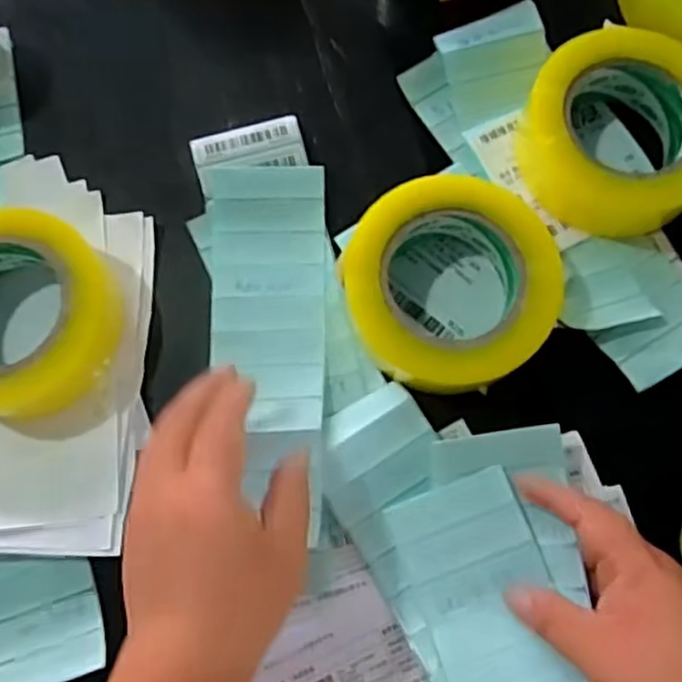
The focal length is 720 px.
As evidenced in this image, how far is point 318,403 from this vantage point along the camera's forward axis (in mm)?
454

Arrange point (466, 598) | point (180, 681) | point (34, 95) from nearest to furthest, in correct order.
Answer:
1. point (180, 681)
2. point (466, 598)
3. point (34, 95)

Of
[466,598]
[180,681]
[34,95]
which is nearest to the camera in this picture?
[180,681]

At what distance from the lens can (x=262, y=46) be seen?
522 mm

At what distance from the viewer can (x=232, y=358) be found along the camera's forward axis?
0.47 metres

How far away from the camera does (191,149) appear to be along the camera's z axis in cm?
48.8

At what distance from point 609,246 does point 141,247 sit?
321 mm

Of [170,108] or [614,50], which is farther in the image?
[170,108]

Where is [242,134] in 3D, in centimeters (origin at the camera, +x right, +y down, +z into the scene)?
(-6.9, -14.5, 49.2)

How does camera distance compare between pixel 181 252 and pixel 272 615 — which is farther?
pixel 181 252

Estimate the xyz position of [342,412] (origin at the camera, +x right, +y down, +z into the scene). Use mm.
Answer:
(1, 44, 459)

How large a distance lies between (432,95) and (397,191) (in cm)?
11.4

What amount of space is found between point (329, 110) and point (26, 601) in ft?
1.24

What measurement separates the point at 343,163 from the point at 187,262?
12.9 cm

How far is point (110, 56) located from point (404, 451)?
35.9 cm

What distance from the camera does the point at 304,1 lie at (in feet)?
1.74

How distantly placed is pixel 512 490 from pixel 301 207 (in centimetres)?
22.9

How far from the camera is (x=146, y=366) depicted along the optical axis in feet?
1.55

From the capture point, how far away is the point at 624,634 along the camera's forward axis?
14.57 inches

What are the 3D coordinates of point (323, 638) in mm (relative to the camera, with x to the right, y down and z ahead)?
(-11, 172, 435)

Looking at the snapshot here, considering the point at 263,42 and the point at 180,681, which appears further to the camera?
the point at 263,42

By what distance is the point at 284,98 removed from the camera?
1.687ft

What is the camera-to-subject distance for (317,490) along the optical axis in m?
0.43
